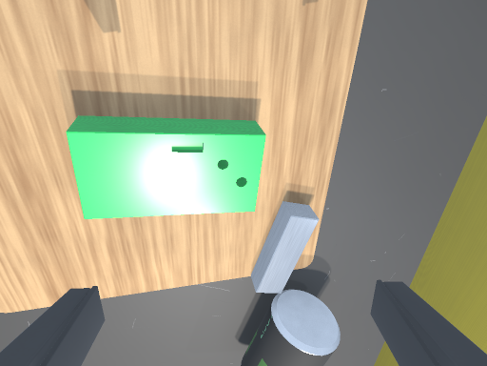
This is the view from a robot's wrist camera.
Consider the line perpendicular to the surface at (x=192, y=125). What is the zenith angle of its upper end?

90 degrees

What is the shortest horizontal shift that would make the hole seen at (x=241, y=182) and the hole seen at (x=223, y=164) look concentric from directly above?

0.8 inches

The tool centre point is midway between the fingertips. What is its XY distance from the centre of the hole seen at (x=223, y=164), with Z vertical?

0.5 inches

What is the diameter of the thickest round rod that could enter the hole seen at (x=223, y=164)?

0.3 inches

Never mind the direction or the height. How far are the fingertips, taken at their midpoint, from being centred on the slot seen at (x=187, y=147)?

0.5 inches

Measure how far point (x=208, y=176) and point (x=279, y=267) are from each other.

4.8 inches

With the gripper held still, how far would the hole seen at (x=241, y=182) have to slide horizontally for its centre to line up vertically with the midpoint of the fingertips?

1.3 inches

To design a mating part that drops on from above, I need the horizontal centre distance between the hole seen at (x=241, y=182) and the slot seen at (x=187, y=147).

1.8 inches

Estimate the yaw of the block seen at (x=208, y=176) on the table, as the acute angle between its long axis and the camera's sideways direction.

6 degrees

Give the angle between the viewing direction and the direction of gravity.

34 degrees

